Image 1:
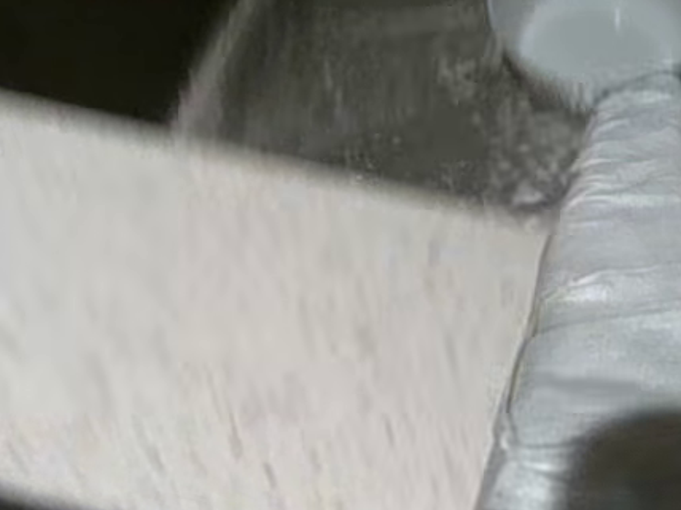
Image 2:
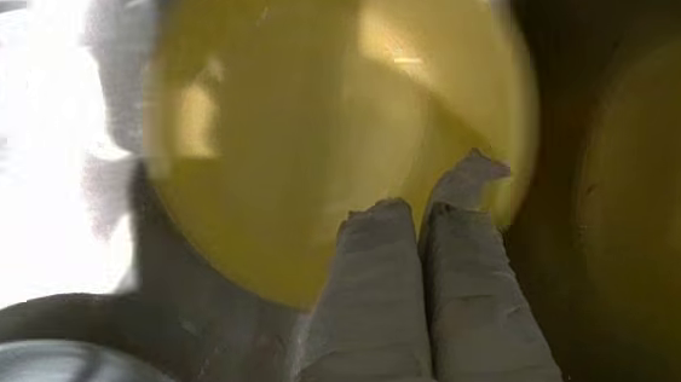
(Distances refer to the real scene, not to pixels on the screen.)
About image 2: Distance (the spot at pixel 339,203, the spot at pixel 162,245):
6.6 centimetres
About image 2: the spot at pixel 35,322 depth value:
26.8 centimetres
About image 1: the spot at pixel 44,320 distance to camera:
28.4 centimetres
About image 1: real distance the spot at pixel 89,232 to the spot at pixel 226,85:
29.8 centimetres
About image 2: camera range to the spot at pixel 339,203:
29.0 centimetres
